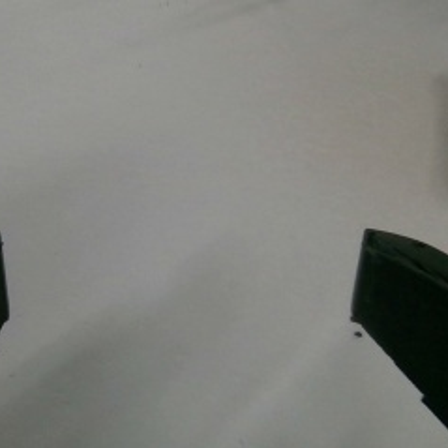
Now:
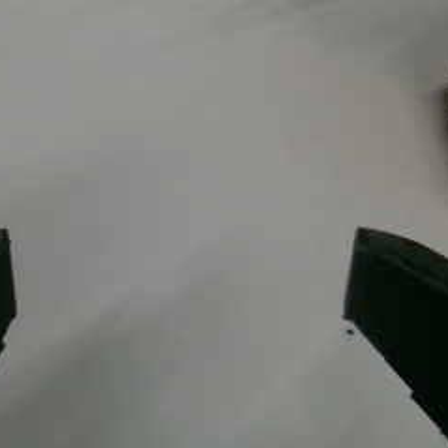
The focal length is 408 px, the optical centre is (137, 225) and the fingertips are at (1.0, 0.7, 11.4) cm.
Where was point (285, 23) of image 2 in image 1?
[257, 18]
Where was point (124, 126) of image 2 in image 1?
[112, 123]
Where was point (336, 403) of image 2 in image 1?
[335, 406]
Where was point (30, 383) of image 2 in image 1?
[23, 386]
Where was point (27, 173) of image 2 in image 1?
[18, 172]
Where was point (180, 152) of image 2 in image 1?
[169, 149]
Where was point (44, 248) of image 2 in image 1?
[37, 249]
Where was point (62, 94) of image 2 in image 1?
[48, 91]
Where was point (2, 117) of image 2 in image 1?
out of view
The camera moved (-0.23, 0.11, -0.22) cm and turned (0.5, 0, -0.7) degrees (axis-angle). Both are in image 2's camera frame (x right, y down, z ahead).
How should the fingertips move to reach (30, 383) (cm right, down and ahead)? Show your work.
In image 1: (23, 386)
Lens distortion: small
Without the rotation = (23, 386) rotated by (-0.5, 0, 0.7) degrees = (21, 389)
Disparity in x = 21 - 30 = -9 px, too small to triangulate
Estimated depth ~ 12.7 cm
Right of the camera = (x - centre x) * depth / focal length = (30 - 137) * 12.7 / 408 = -3.3 cm
Down from the camera = (y - centre y) * depth / focal length = (383 - 225) * 12.7 / 408 = 4.9 cm
Offset = (right, down, depth) - fingertips = (-3.3, 4.9, 12.7) - (1.0, 0.7, 11.4) = (-4.3, 4.2, 1.3) cm
Is that point where the fingertips would close? no
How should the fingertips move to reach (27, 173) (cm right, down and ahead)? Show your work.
In image 1: (18, 172)
Lens distortion: small
Without the rotation = (18, 172) rotated by (-0.5, 0, 0.7) degrees = (19, 174)
Disparity in x = 19 - 27 = -8 px, too small to triangulate
Estimated depth ~ 18.0 cm
Right of the camera = (x - centre x) * depth / focal length = (27 - 137) * 18.0 / 408 = -4.9 cm
Down from the camera = (y - centre y) * depth / focal length = (173 - 225) * 18.0 / 408 = -2.3 cm
Offset = (right, down, depth) - fingertips = (-4.9, -2.3, 18.0) - (1.0, 0.7, 11.4) = (-5.9, -3.0, 6.6) cm
Is that point where the fingertips would close? no
